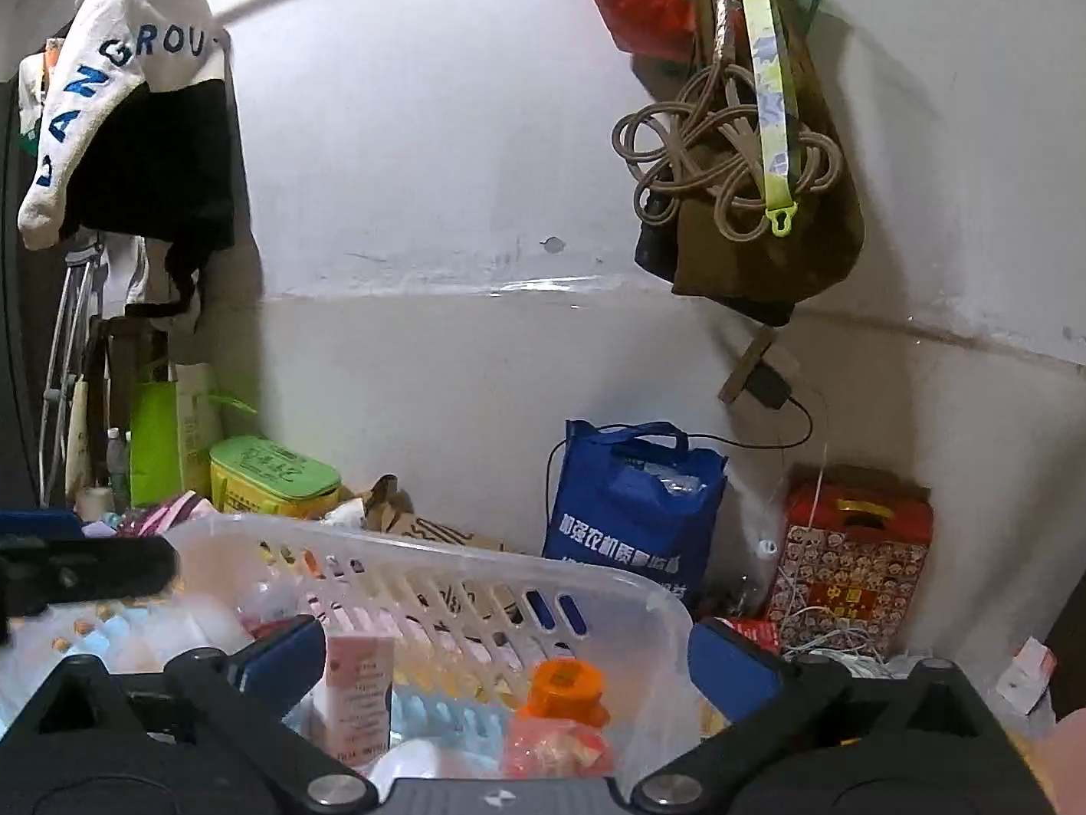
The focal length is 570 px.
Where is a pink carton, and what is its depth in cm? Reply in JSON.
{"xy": [357, 695], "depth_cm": 25.8}
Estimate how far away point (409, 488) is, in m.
1.10
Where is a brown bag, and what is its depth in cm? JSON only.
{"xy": [745, 180], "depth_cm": 51.3}
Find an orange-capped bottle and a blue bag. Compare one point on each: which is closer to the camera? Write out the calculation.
Orange-capped bottle: pixel (565, 688), depth ≈ 24.3 cm
Blue bag: pixel (631, 503), depth ≈ 79.0 cm
Compare the depths: 24.3 < 79.0
Closer to the camera: orange-capped bottle
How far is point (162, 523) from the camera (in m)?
0.90
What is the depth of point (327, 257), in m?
0.99
